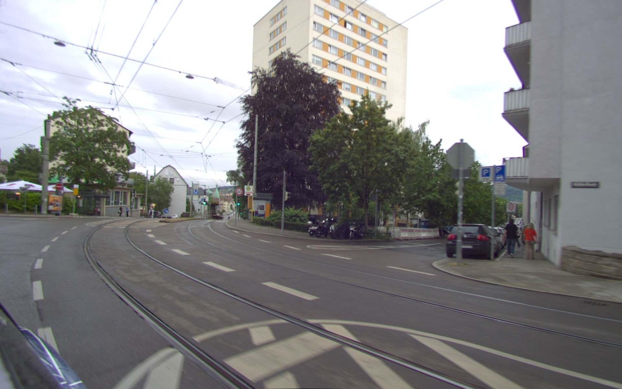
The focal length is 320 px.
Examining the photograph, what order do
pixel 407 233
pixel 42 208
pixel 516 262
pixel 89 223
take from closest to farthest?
pixel 516 262, pixel 89 223, pixel 407 233, pixel 42 208

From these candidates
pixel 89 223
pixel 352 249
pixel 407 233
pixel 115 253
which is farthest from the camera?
pixel 407 233

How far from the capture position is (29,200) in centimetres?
3091

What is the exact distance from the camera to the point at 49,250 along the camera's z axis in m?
9.36

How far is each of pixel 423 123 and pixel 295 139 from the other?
2579 cm

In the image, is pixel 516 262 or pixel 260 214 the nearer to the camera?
pixel 516 262

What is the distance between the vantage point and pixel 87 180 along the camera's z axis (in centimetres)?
4060

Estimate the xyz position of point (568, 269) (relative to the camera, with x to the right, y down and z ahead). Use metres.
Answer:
(7.40, 2.09, 9.12)

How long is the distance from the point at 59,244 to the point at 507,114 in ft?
58.8

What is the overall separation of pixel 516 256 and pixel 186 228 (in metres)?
17.4

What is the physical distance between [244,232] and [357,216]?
323 inches

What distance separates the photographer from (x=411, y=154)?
22.6 metres

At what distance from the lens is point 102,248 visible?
1028 centimetres

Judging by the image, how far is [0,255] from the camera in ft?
27.3

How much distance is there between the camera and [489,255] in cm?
1326

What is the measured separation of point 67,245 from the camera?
33.8 ft

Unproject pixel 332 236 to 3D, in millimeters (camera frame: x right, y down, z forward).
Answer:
(1778, 2841, 21972)

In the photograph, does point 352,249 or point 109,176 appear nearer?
point 352,249

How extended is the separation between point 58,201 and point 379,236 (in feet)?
96.6

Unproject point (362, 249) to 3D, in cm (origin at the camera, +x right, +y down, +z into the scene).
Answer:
(259, 246, 1472)

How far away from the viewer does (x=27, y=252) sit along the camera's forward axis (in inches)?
350

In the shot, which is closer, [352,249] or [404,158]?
[352,249]

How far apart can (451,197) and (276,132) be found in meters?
21.5
